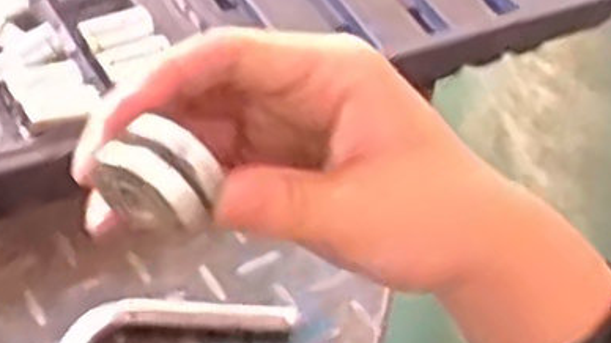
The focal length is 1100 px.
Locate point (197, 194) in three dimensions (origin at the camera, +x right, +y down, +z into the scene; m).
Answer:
(-0.030, 0.006, 0.301)

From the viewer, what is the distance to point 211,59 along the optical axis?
0.319 m

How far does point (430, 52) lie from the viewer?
0.654 m

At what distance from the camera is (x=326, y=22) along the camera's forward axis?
0.671 meters

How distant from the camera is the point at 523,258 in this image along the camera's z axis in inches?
14.31

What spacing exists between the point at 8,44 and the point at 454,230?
1.057ft

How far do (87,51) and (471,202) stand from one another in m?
0.301

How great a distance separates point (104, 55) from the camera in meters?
0.586

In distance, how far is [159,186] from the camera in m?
0.296

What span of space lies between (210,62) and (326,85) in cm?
3.8

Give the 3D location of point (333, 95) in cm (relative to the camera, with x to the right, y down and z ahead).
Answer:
(0.8, -2.3, 33.6)

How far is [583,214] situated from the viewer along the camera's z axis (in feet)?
5.649

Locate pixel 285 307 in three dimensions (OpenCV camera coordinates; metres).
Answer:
(-0.009, 0.064, 0.517)

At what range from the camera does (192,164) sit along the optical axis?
30.0 cm

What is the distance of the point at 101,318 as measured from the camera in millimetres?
501

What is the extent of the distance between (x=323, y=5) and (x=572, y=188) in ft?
3.699
